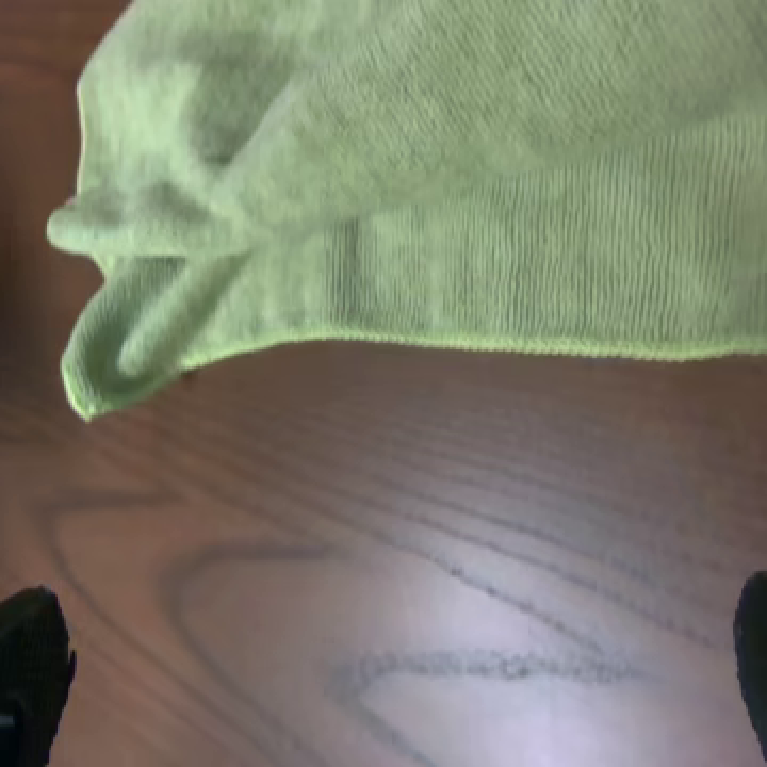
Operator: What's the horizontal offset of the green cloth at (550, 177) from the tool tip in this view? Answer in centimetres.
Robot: 4.6 centimeters to the right
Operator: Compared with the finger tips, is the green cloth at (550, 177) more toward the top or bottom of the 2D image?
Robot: top
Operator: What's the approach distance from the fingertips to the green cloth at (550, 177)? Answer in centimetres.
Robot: 12.9 centimeters
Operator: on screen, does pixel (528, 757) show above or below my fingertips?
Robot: below
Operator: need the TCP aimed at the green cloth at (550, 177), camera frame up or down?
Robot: up
